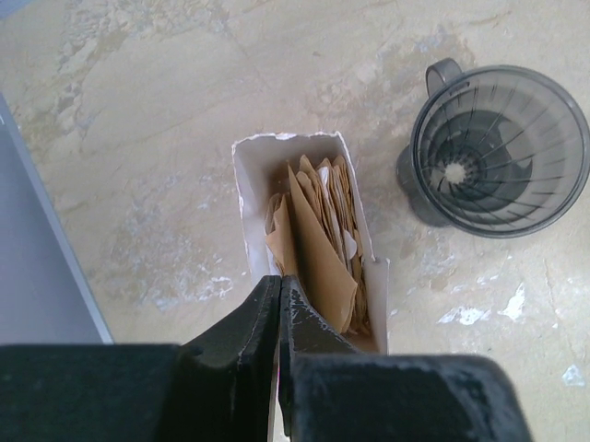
Say which is more distant from the camera: pixel [536, 139] or pixel [64, 160].
[a] pixel [64, 160] [b] pixel [536, 139]
Answer: a
Distance of pixel [286, 142] from camera < 20 inches?
[a] Yes [b] No
Answer: a
Give me the range from the camera to pixel [406, 267].
[a] 2.6 inches [b] 4.3 inches [c] 7.1 inches [d] 11.8 inches
Answer: d
Which is farther from the spot the photo was taken from, pixel [268, 143] or pixel [56, 63]?
[a] pixel [56, 63] [b] pixel [268, 143]
Answer: a
please estimate depth for pixel [276, 148]
[a] 7.6 inches [b] 5.0 inches
Answer: a
Pixel [536, 139] and pixel [268, 143]: distance?
[a] 7.1 inches [b] 12.8 inches
Answer: a
